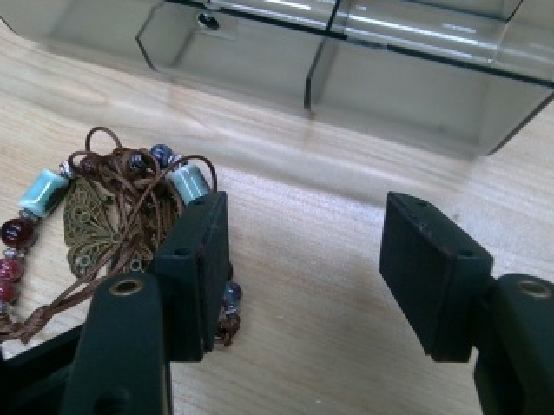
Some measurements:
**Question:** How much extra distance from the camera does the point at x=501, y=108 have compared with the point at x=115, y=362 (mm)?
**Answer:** 52 mm

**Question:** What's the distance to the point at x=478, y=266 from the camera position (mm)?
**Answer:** 67 mm

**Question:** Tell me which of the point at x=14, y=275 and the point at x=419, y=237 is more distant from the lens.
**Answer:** the point at x=14, y=275

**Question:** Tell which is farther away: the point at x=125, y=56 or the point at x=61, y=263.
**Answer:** the point at x=125, y=56

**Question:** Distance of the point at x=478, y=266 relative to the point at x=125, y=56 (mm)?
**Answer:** 149 mm

